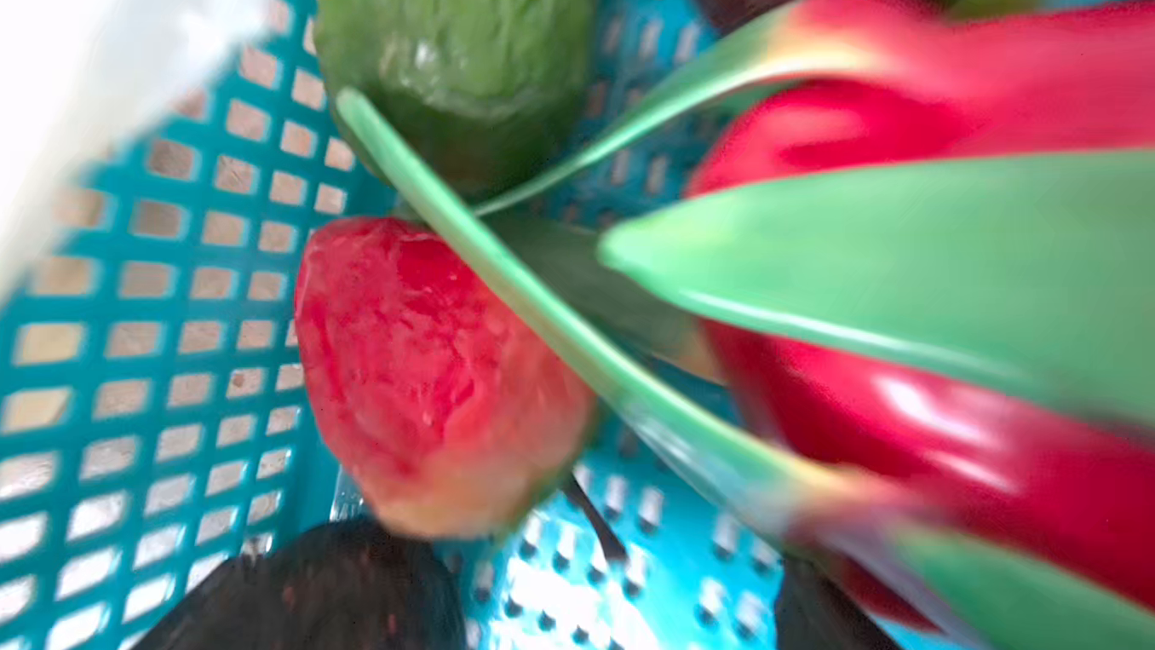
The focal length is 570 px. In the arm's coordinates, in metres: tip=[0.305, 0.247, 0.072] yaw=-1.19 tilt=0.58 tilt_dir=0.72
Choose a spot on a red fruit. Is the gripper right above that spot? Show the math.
Red fruit: pixel (454, 415)
Where the gripper would land: (568, 477)
Error right in the image ≈ -0.014 m
Error up in the image ≈ 0.023 m
Image right, in the arm's axes = (cos(yaw), sin(yaw)) = (cos(-1.19), sin(-1.19)) = (0.372, -0.928)
Image up, in the arm's axes = (-sin(yaw), cos(yaw)) = (0.928, 0.372)
Move = error right × image right + error up × image up = -0.014 × (0.372, -0.928) + 0.023 × (0.928, 0.372) = (0.016, 0.022) m
Target = tip + move = (0.305, 0.247) + (0.016, 0.022) = (0.321, 0.269) m
Distance to move = √(0.016² + 0.022²) = 0.027 m
Lined up (within 0.02 m)? 0.027 ≥ 0.02, so no
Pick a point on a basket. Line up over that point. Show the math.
Basket: pixel (170, 365)
Where the gripper would land: (568, 477)
Error right in the image ≈ -0.075 m
Error up in the image ≈ 0.029 m
Image right, in the arm's axes = (cos(yaw), sin(yaw)) = (cos(-1.19), sin(-1.19)) = (0.372, -0.928)
Image up, in the arm's axes = (-sin(yaw), cos(yaw)) = (0.928, 0.372)
Move = error right × image right + error up × image up = -0.075 × (0.372, -0.928) + 0.029 × (0.928, 0.372) = (-0.001, 0.080) m
Target = tip + move = (0.305, 0.247) + (-0.001, 0.080) = (0.304, 0.327) m
Distance to move = √((-0.001)² + 0.080²) = 0.080 m
Lined up before moving (within 0.02 m)? 0.080 ≥ 0.02, so no
